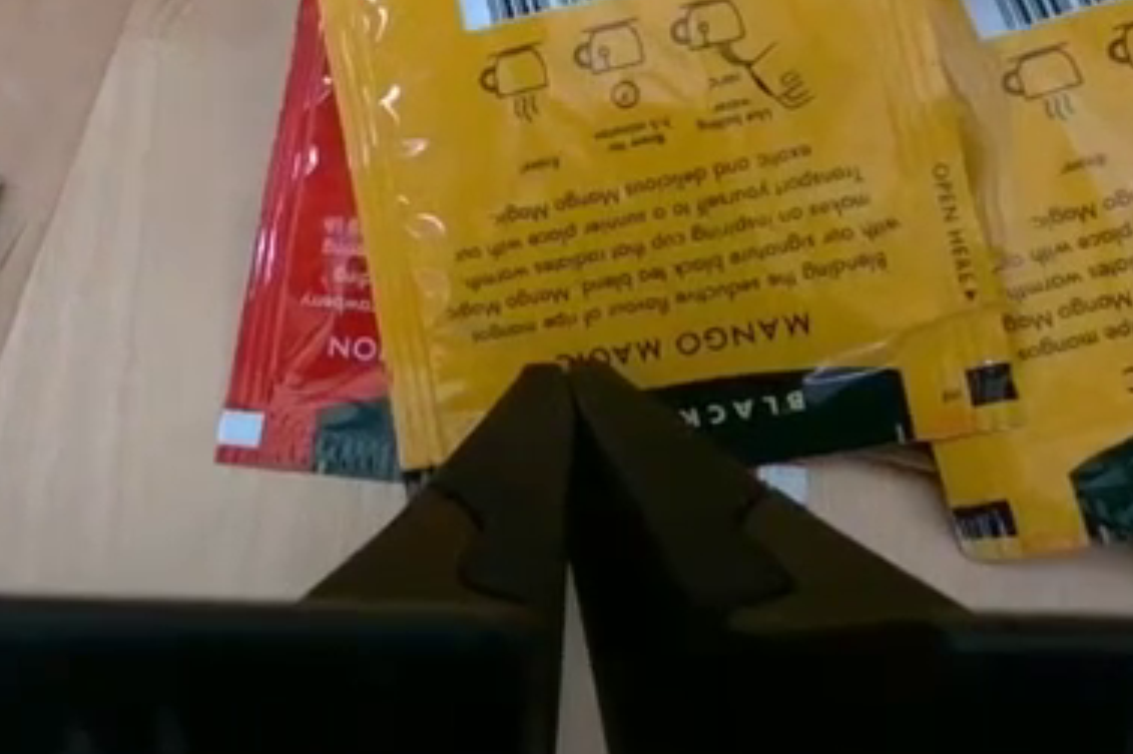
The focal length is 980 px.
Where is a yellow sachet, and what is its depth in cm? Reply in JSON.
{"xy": [650, 109], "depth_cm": 10.5}
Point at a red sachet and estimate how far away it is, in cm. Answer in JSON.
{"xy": [305, 419], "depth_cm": 11.0}
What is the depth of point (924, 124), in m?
0.101
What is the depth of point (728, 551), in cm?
6.5
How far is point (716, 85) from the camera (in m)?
0.104
